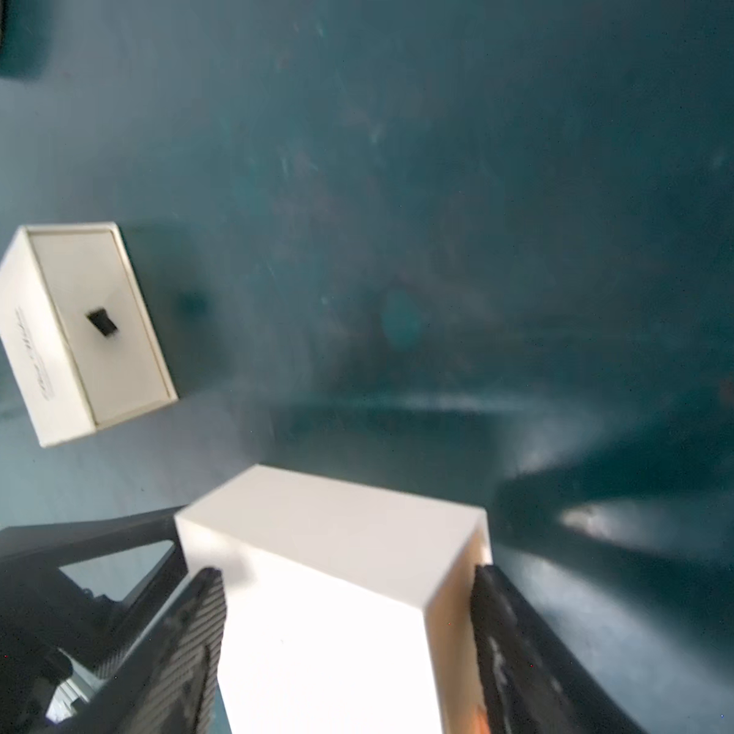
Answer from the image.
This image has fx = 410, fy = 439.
- Across and up/down, how far is the cream box seen at (x=331, y=528) from where the TCP is pointing?
- It needs 0.1cm left and 0.3cm up.
- How far does the hand need to go straight ahead to be even with the drawer-style jewelry box seen at (x=81, y=331)?
- Around 9.5cm to go.
- In the left-right direction, how far is the drawer-style jewelry box seen at (x=81, y=331) from the fingers?
- Best guess: 10.7cm left.
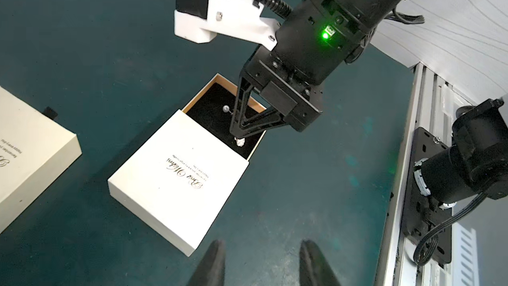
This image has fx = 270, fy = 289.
- How far does the hand need to go straight ahead to be even with the sleeve seen at (x=175, y=172)?
- Around 12.6cm to go.
- In the left-right direction, how far is the sleeve seen at (x=175, y=172) from the fingers?
- Best guess: 7.9cm left.
